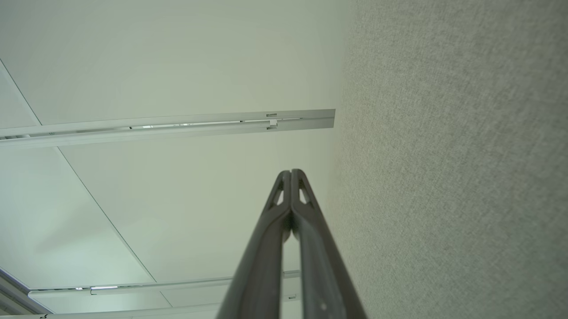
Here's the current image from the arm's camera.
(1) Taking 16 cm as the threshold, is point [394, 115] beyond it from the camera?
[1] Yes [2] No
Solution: 1
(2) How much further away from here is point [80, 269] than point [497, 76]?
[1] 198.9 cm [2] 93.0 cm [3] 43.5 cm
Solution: 2
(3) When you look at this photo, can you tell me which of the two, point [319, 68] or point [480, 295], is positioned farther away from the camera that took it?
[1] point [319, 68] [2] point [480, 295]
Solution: 1
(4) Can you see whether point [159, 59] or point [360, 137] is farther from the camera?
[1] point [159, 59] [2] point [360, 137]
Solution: 1
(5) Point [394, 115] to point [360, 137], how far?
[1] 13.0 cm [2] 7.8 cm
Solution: 2
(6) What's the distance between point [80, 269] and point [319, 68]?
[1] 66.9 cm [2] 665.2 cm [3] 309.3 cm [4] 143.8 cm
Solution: 4
